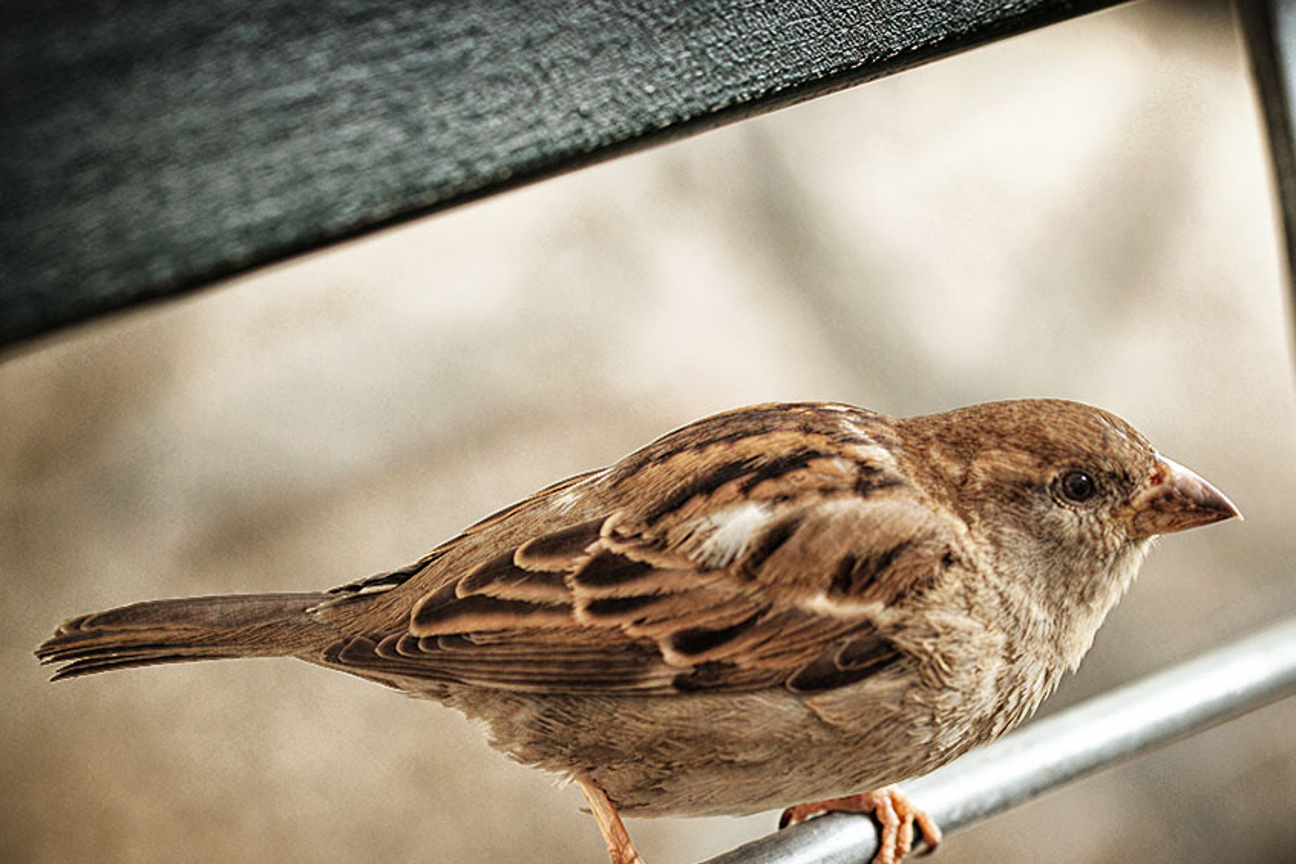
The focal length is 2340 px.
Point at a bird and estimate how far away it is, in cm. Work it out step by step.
Position in the image: (736, 619)
Opposite edges: (55, 674), (1232, 509)
Size in the image = √((1232 − 55)² + (674 − 509)²) = 1189 px
True size ≈ 13.8 cm
Depth = focal length × true size ÷ size in the image = 2340 × 13.8 ÷ 1189 = 27.2 cm
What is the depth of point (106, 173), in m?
0.19
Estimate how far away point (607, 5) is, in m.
0.21
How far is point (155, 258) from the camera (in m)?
0.19
